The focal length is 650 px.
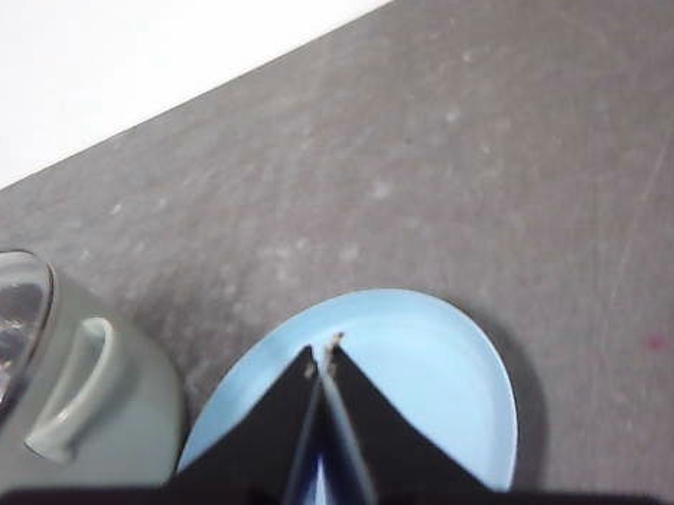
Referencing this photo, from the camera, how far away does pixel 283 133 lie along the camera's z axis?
25.92 inches

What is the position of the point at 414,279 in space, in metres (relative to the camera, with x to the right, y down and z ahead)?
(0.051, 0.017, 0.427)

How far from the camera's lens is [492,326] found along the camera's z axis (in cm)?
37.1

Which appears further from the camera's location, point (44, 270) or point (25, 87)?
point (25, 87)

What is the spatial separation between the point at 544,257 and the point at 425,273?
0.252 ft

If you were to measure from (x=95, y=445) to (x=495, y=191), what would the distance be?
0.291 metres

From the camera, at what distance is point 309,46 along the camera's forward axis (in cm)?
77.8

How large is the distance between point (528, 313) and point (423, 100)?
26.3 cm

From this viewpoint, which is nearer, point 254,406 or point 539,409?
point 254,406

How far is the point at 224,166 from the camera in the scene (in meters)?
0.677

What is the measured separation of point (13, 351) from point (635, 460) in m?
0.395

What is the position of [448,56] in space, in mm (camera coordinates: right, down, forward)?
(102, -179, 595)

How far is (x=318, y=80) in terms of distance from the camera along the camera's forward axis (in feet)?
2.300

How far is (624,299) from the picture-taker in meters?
0.341

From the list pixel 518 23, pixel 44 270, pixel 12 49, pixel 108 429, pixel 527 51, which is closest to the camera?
pixel 108 429

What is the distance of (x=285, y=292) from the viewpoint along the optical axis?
48.6cm

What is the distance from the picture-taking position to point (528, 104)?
48.7 cm

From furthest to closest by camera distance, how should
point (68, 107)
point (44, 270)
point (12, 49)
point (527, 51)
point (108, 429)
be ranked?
1. point (68, 107)
2. point (12, 49)
3. point (527, 51)
4. point (44, 270)
5. point (108, 429)

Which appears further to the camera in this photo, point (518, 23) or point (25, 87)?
point (25, 87)

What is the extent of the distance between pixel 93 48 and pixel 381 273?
22.74 inches

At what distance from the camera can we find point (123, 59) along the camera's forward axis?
831 millimetres

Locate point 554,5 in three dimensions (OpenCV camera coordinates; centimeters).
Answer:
(18.7, -21.3, 56.2)

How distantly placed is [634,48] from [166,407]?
1.324 feet
